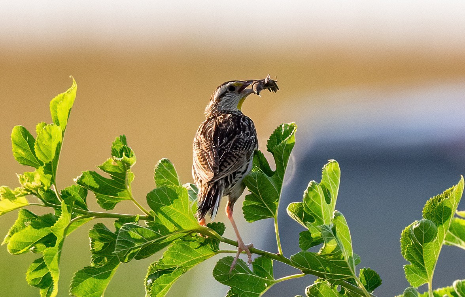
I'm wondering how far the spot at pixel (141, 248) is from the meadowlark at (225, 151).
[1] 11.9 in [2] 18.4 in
[2] 18.4 in
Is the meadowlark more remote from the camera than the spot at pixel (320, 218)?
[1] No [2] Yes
[2] Yes
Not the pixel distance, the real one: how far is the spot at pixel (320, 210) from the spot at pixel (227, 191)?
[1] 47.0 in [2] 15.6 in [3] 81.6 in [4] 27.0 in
[2] 15.6 in
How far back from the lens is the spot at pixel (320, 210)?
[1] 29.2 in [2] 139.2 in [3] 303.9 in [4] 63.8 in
[1] 29.2 in
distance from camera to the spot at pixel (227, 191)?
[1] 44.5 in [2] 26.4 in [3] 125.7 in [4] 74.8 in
[1] 44.5 in
